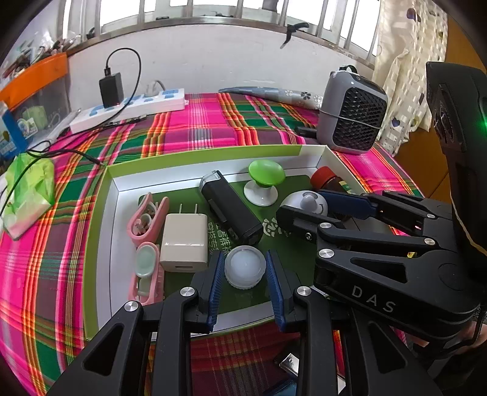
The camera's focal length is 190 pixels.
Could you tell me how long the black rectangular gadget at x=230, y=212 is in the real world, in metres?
My estimate is 0.069 m.

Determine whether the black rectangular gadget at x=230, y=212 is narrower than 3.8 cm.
Yep.

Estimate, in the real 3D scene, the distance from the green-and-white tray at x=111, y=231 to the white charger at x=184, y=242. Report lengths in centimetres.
Estimated: 7.6 cm.

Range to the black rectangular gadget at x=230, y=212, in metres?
The camera is 0.133 m from the black rectangular gadget at x=230, y=212.

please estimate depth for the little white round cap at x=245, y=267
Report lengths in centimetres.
The camera is 11.4 cm from the little white round cap at x=245, y=267.

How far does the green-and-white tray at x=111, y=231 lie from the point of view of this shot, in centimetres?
Maybe 13.3 cm.

